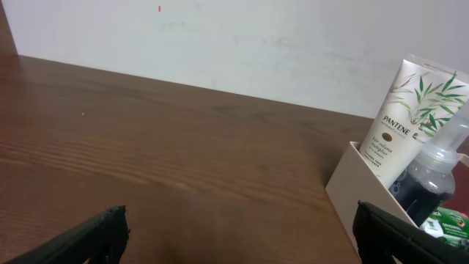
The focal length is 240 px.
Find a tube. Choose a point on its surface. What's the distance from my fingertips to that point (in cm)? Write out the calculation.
Where the fingertips would meet: at (234, 216), depth: about 9.5 cm
Tube: at (427, 96), depth: about 23.4 cm
Ahead = object depth - fingertip depth = 23.4 - 9.5 = 13.9 cm
Right of the fingertips: about 19.1 cm
Down from the fingertips: about -7.0 cm
Total distance = sqrt(ahead^2 + right^2 + down^2) = sqrt(13.9^2 + 19.1^2 + (-7.0)^2) = 24.6 cm
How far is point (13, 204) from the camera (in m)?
0.26
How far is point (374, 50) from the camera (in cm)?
54.4
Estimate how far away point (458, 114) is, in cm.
24.8
